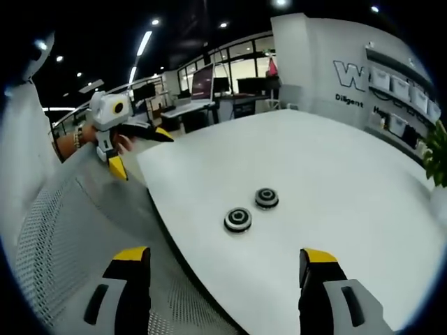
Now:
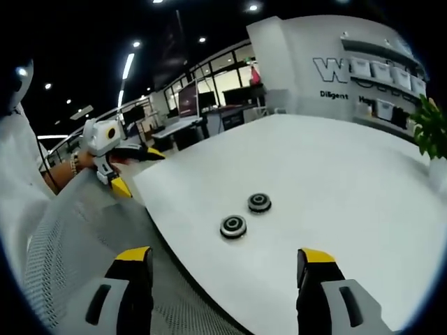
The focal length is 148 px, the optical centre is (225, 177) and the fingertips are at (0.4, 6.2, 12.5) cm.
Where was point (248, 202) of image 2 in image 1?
[256, 196]
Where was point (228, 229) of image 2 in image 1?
[233, 222]
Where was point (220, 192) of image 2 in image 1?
[226, 181]
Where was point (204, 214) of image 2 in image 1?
[207, 203]
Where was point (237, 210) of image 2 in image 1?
[243, 202]
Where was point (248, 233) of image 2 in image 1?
[252, 228]
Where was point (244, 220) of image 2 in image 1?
[249, 214]
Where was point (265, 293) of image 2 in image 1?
[263, 293]
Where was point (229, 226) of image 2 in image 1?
[234, 219]
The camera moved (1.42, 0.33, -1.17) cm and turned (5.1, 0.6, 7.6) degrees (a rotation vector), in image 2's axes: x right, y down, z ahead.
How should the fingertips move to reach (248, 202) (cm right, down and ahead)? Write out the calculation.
In image 1: (256, 196)
Lens distortion: small
Corrected for the turn = (256, 196) rotated by (-5.1, -0.6, -7.6) degrees = (258, 205)
Parallax in x = 258 - 248 = 10 px
Pixels from centre = 258 - 225 = 33 px
Depth = (focal length * move right - pixels from centre * move ahead) / parallax = (148 * 1.42 - 33 * (-1.17)) / 10 = (210.16 - (-38.61)) / 10 = 248.77 / 10 = 24.9 cm
Right of the camera ~ 4.1 cm
Down from the camera ~ 4.3 cm
Offset = (right, down, depth) - fingertips = (4.1, 4.3, 24.9) - (0.4, 6.2, 12.5) = (3.7, -1.9, 12.4) cm
Between the fingers? no
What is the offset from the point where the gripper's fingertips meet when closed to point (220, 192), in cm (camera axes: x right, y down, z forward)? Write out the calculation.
In image 1: (226, 181)
Lens distortion: small
Corrected for the turn = (226, 181) rotated by (-5.1, -0.6, -7.6) degrees = (226, 194)
Parallax in x = 226 - 220 = 6 px, too small to triangulate
Estimated depth ~ 33.5 cm
Right of the camera = (x - centre x) * depth / focal length = (220 - 225) * 33.5 / 148 = -1.1 cm
Down from the camera = (y - centre y) * depth / focal length = (192 - 177) * 33.5 / 148 = 3.4 cm
Offset = (right, down, depth) - fingertips = (-1.1, 3.4, 33.5) - (0.4, 6.2, 12.5) = (-1.5, -2.8, 21.0) cm
Between the fingers? no
